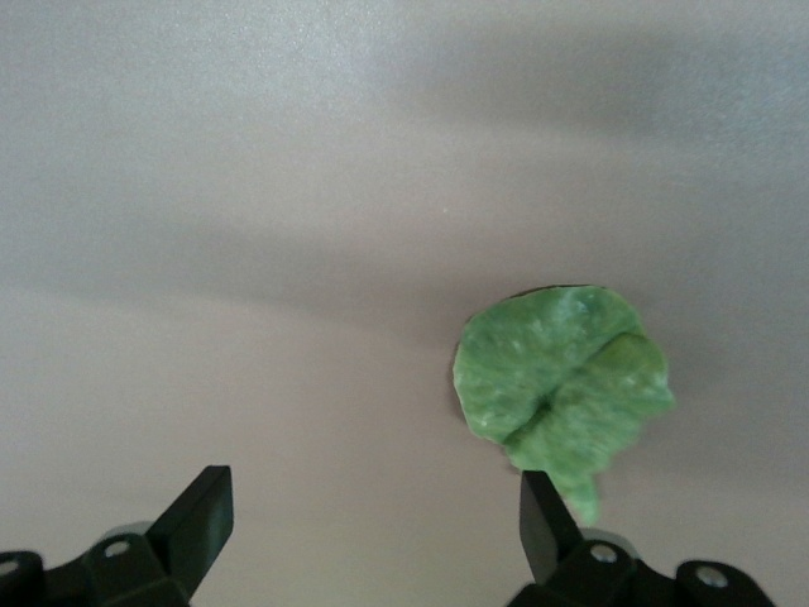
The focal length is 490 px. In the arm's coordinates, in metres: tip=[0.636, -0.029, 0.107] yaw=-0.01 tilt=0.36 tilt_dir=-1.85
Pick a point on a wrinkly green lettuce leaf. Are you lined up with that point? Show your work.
Wrinkly green lettuce leaf: pixel (560, 373)
Spot straight below the gripper: (409, 336)
Gap right in the image: about 0.082 m
Gap up in the image: about -0.019 m
Image right, in the arm's axes = (cos(yaw), sin(yaw)) = (cos(-0.01), sin(-0.01)) = (1.000, -0.010)
Image up, in the arm's axes = (-sin(yaw), cos(yaw)) = (0.010, 1.000)
Move = gap right * image right + gap up * image up = 0.082 * (1.000, -0.010) + (-0.019) * (0.010, 1.000) = (0.082, -0.020) m
Goal = tip + move = (0.636, -0.029) + (0.082, -0.020) = (0.718, -0.049) m
Length of the move = sqrt(0.082^2 + (-0.020)^2) = 0.084 m
Lined up (within 0.02 m)? 0.084 >= 0.02, so no
